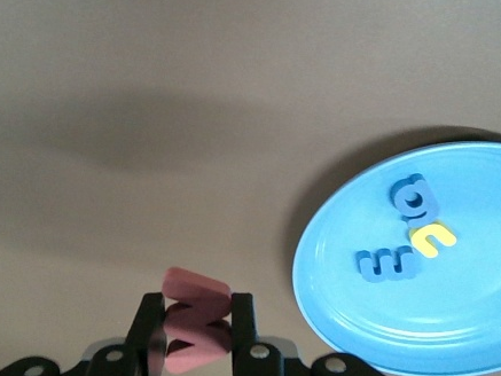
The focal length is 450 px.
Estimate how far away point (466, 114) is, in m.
0.257
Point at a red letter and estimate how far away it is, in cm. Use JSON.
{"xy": [194, 327], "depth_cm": 14.3}
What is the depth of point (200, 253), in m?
0.331
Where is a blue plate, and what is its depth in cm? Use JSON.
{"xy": [500, 324], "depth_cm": 31.7}
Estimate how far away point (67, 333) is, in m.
0.394
